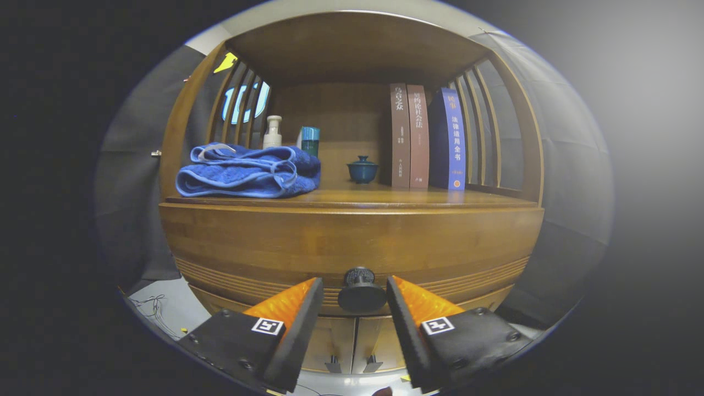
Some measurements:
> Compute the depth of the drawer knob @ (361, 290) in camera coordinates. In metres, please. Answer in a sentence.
I'd estimate 0.121 metres.
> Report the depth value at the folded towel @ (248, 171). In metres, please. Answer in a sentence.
Its depth is about 0.160 metres.
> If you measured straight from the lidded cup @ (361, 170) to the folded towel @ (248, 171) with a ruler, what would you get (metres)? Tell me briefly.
Around 0.249 metres, point to point.
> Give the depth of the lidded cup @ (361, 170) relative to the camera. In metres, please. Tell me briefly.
Approximately 0.372 metres.
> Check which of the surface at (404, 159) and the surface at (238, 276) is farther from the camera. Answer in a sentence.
The surface at (404, 159) is further.
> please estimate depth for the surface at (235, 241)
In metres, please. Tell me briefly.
Around 0.147 metres.
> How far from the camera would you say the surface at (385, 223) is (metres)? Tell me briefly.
Roughly 0.154 metres from the viewpoint.
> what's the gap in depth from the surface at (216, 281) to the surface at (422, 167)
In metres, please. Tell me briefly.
Something like 0.183 metres.
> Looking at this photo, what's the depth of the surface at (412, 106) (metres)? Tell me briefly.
0.306 metres from the camera.
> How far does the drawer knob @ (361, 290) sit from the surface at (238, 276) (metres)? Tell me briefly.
About 0.140 metres.
